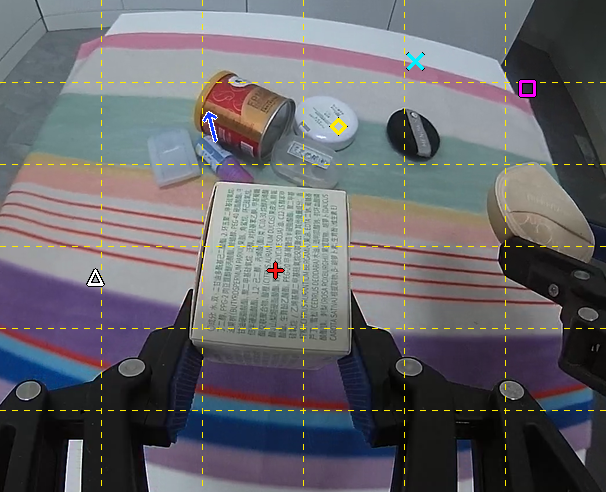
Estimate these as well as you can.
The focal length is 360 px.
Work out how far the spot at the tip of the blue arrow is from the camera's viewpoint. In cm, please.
24.7 cm.
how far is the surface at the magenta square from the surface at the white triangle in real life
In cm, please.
158.2 cm.
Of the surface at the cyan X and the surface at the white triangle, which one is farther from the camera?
The surface at the cyan X.
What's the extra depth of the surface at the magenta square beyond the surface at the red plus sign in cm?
106.6 cm.
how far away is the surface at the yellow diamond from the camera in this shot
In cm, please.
29.1 cm.
